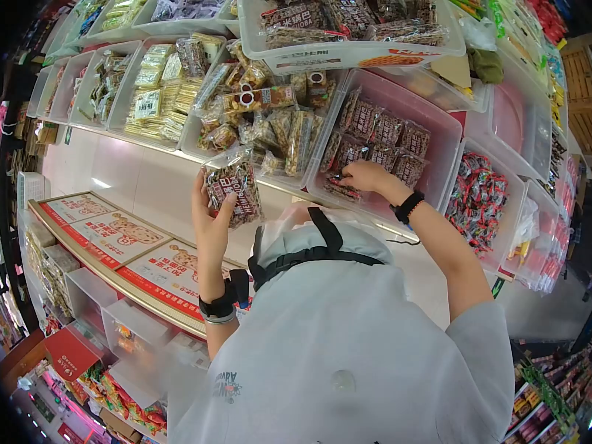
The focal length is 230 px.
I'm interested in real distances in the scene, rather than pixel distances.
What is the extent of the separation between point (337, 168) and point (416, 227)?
0.268 meters

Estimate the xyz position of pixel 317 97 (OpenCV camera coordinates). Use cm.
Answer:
(4.4, -26.3, 42.8)

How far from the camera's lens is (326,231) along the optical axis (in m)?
0.400

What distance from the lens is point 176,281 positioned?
3.161 feet

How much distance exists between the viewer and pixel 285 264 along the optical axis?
0.356 m

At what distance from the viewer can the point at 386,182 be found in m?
0.376

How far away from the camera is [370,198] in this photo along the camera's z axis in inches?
23.25

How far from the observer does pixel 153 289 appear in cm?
83.0

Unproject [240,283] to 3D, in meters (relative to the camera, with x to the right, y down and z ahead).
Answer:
(-0.097, 0.106, 0.377)

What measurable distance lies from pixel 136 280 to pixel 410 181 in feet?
3.629

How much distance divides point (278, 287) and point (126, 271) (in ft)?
3.149

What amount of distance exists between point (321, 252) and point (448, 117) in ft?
1.406

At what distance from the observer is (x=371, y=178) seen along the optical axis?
0.396 meters

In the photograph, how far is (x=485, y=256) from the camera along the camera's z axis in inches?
20.16

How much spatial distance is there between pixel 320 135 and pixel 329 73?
0.558 ft

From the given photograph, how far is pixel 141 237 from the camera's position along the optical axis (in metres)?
1.152

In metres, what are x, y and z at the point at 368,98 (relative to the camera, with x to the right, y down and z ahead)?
(0.181, -0.315, 0.497)

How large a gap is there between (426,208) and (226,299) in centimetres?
35.6
